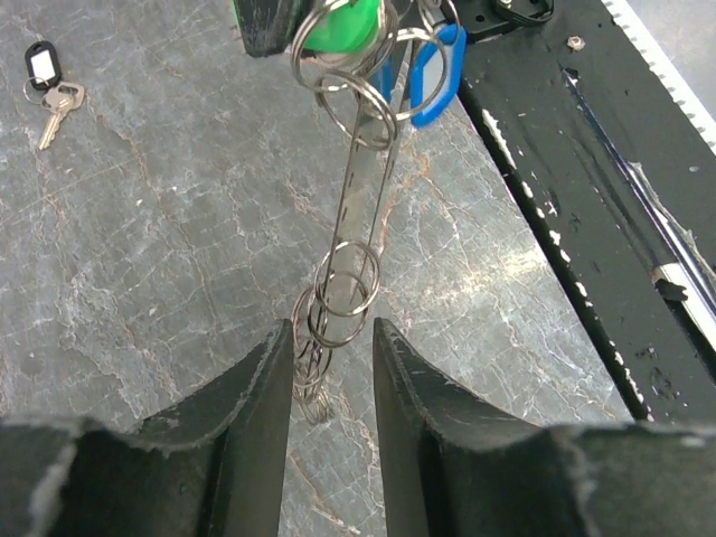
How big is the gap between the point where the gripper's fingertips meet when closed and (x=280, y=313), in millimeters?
131

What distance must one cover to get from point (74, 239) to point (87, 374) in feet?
0.28

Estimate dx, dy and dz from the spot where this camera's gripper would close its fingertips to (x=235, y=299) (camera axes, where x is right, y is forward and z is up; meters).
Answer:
(-0.063, 0.129, 0.001)

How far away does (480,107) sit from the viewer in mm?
315

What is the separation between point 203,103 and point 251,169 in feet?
0.21

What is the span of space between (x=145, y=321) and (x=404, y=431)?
234 millimetres

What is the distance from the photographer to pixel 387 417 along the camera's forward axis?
10.8cm

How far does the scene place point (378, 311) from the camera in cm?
27.4

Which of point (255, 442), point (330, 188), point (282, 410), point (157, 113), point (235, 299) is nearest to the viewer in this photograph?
point (255, 442)

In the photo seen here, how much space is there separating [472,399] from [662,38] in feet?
1.13

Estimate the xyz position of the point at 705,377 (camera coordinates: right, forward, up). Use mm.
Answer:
(181, 258, -57)

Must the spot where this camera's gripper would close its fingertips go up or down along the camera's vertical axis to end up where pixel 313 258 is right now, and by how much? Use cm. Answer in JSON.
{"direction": "up", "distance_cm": 2.5}

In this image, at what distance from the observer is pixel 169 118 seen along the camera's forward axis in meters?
0.32

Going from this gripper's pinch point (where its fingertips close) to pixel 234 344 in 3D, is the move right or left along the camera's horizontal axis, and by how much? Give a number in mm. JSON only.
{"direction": "left", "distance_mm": 61}

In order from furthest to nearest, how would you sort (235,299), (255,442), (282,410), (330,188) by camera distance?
(330,188), (235,299), (282,410), (255,442)

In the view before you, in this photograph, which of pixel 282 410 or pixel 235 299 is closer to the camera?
pixel 282 410

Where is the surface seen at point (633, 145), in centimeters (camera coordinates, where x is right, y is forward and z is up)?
(16.7, 30.0, 7.4)

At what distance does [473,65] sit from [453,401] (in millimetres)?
292

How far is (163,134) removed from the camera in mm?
316

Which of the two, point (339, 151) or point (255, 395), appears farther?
point (339, 151)

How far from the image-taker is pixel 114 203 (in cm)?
30.0

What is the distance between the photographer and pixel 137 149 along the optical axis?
0.31 metres

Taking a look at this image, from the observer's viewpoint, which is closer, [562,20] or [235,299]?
[235,299]

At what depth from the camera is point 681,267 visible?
0.28 m

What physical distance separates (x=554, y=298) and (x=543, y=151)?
0.308 feet

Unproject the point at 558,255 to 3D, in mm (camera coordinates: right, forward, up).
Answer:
(115, 283, 7)

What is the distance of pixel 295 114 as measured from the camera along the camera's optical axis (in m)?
0.32
